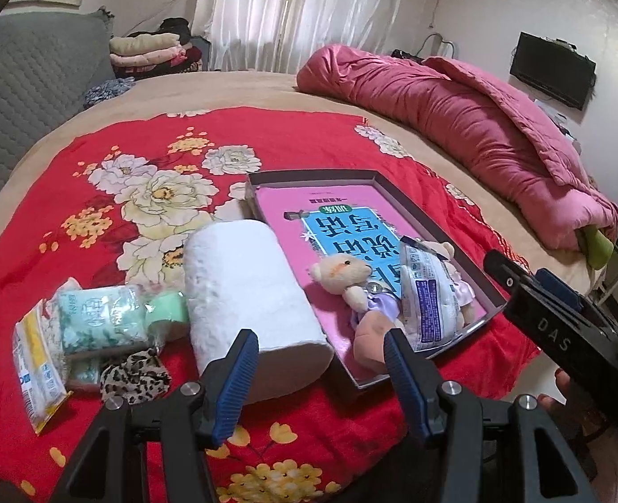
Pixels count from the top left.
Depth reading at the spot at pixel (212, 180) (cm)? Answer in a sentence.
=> From the lens, the spot at pixel (212, 180) is about 40.5 centimetres away.
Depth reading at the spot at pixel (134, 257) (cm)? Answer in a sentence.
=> From the lens, the spot at pixel (134, 257) is about 26.2 centimetres away.
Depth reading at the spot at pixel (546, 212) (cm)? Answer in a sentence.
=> From the lens, the spot at pixel (546, 212) is about 43.4 centimetres away.
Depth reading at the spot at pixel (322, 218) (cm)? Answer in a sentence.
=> From the lens, the spot at pixel (322, 218) is about 35.9 centimetres away.
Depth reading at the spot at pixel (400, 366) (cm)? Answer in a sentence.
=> From the lens, the spot at pixel (400, 366) is about 8.9 centimetres away.
